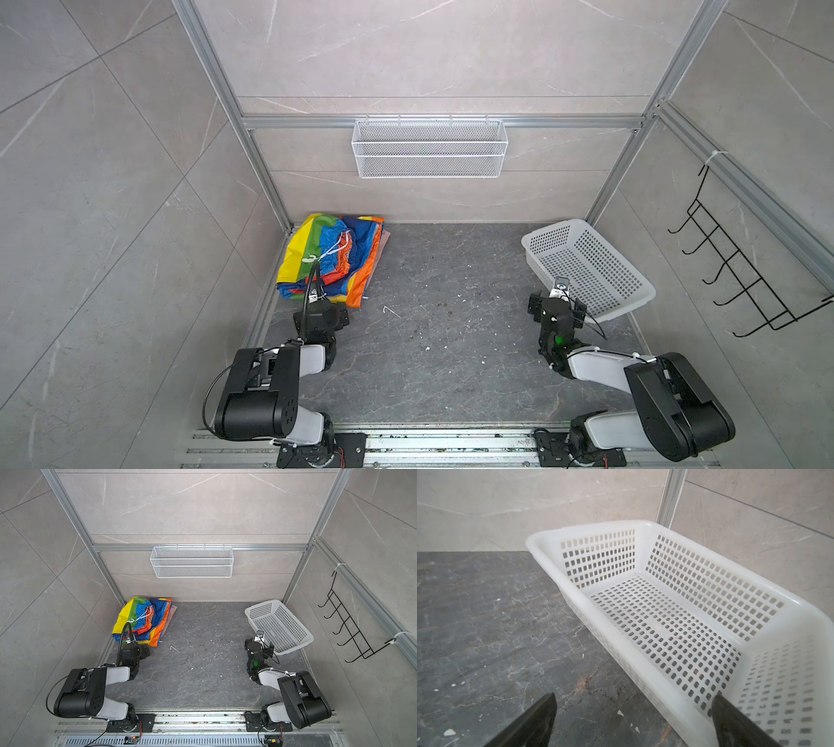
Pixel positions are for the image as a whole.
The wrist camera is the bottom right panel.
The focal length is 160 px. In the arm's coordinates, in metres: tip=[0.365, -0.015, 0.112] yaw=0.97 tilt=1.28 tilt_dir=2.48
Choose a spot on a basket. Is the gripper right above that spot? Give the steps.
Basket: at (589, 527)
Spot straight below the gripper: (616, 738)
Offset right in the image: about -0.073 m
Offset up in the image: about 0.235 m
Image right, in the arm's axes = (cos(yaw), sin(yaw)) = (cos(0.97), sin(0.97)) = (0.565, 0.825)
Image up, in the arm's axes = (-sin(yaw), cos(yaw)) = (-0.825, 0.565)
Move = offset right * image right + offset up * image up = -0.073 * (0.565, 0.825) + 0.235 * (-0.825, 0.565) = (-0.235, 0.073) m
Target = tip + move = (0.365, -0.015) + (-0.235, 0.073) = (0.130, 0.058) m
Length of the move = sqrt((-0.235)^2 + 0.073^2) = 0.246 m
Lined up (within 0.02 m)? 0.246 >= 0.02, so no
